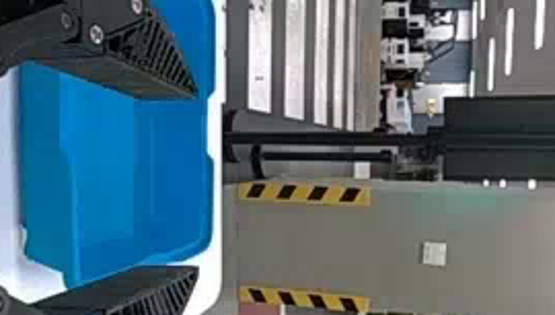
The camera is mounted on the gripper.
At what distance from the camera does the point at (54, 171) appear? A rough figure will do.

38 centimetres

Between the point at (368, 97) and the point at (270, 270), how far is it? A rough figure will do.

564 centimetres

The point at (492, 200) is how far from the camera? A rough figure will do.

229 centimetres

